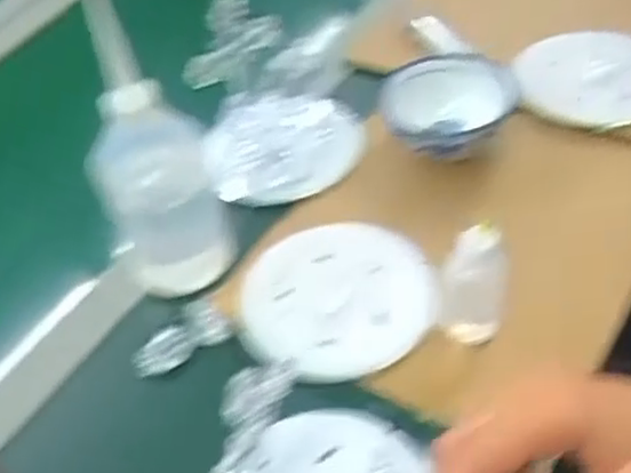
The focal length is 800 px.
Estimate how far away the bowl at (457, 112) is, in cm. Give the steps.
Opposite edges: (377, 104), (518, 104)
True span ≈ 11.0 cm
Span in pixels = 518 − 377 = 141 px
Depth = focal length × true span ÷ span in pixels = 800 × 11.0 ÷ 141 = 62.4 cm
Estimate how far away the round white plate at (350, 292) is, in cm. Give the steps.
Opposite edges: (239, 302), (437, 302)
True span ≈ 13.6 cm
Span in pixels = 437 − 239 = 198 px
Depth = focal length × true span ÷ span in pixels = 800 × 13.6 ÷ 198 = 54.9 cm
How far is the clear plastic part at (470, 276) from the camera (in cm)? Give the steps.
Opposite edges: (479, 223), (468, 345)
True span ≈ 7.5 cm
Span in pixels = √((479 − 468)² + (345 − 223)²) = 122 px
Depth = focal length × true span ÷ span in pixels = 800 × 7.5 ÷ 122 = 49.2 cm
